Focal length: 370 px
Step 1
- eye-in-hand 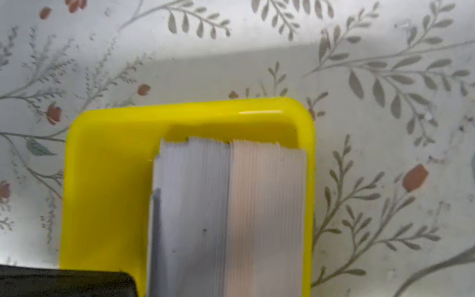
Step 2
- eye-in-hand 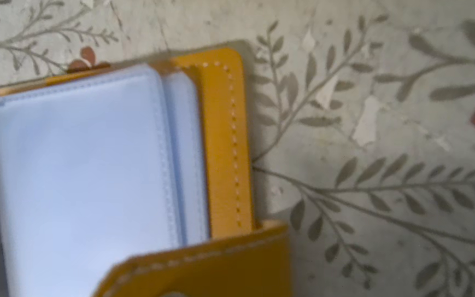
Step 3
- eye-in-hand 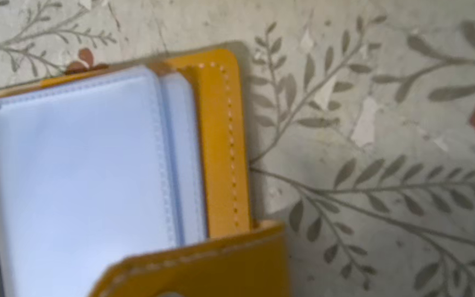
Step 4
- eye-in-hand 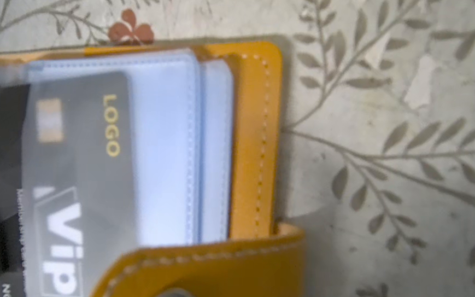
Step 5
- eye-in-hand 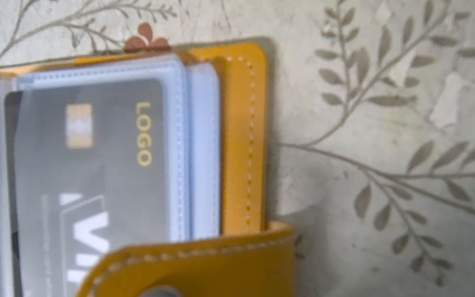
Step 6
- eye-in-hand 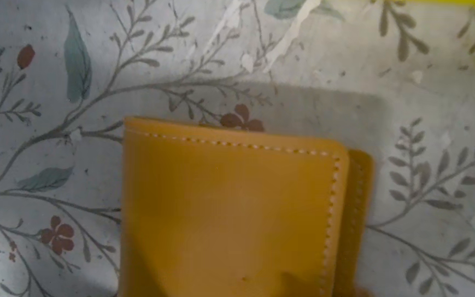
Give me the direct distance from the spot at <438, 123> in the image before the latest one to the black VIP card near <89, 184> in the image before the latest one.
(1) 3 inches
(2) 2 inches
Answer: 1
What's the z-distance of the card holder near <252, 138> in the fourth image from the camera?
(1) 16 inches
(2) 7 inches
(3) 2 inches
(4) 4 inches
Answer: 4
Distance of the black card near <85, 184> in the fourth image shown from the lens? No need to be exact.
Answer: 4 inches
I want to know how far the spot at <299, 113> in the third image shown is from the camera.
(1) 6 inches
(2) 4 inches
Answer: 2
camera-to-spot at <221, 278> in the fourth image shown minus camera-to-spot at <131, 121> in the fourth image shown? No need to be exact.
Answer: -1 inch
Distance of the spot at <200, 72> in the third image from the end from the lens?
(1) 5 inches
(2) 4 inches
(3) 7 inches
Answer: 2
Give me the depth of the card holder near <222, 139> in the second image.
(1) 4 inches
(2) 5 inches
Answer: 1
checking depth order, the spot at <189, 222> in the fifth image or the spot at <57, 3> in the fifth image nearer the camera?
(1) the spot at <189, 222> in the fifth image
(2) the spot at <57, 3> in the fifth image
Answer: 1
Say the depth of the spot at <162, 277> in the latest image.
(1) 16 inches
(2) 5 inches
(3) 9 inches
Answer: 2
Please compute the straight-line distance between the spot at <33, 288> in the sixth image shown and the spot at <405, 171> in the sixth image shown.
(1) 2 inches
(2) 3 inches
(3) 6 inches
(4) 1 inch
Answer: 3
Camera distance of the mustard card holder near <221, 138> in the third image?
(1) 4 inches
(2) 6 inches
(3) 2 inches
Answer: 1
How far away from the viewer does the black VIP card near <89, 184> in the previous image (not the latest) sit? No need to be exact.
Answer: 4 inches
